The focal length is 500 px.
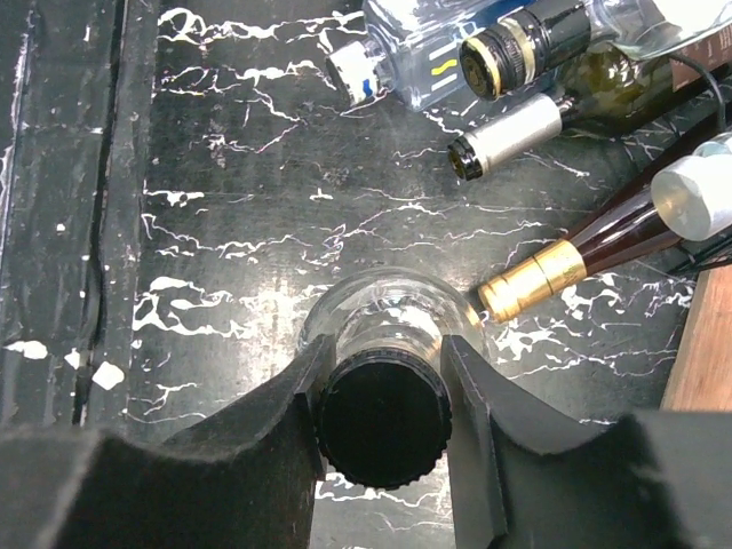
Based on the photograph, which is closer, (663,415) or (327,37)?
(663,415)

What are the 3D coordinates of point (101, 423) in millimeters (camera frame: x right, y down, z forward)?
(-192, 109, 369)

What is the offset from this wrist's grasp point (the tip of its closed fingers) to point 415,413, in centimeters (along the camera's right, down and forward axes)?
(0.3, 0.8, -4.8)

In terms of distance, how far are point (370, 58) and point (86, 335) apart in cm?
28.1

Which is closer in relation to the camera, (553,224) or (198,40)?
(553,224)

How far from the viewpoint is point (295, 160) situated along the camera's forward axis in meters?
0.370

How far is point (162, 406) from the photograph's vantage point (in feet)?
1.182

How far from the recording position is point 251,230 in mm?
368

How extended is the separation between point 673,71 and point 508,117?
0.322 ft

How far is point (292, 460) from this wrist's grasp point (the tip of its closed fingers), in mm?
67

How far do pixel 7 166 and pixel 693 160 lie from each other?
1.451ft

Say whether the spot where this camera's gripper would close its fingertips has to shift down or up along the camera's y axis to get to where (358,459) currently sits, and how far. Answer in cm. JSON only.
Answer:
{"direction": "down", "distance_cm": 1.7}

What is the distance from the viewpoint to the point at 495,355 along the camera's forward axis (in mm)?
347

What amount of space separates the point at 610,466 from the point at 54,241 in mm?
426

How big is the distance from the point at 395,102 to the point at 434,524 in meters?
0.305

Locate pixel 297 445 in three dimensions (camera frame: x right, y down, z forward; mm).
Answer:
(-12, 31, 91)

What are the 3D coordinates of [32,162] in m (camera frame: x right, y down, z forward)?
(-0.251, -0.084, 0.388)

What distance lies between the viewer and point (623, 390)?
1.111ft

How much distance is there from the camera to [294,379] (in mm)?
105

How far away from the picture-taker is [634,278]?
13.60 inches

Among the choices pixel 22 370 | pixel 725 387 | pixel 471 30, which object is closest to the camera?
pixel 471 30

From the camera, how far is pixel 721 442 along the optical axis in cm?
3.2

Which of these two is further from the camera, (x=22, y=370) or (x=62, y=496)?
(x=22, y=370)

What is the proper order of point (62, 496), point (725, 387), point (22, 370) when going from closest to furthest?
point (62, 496) < point (725, 387) < point (22, 370)

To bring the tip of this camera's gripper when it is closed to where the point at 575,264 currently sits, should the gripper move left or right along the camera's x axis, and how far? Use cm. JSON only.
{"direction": "right", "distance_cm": 12.1}

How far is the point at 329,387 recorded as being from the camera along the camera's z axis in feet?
0.342

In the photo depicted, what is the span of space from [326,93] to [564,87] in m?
0.170
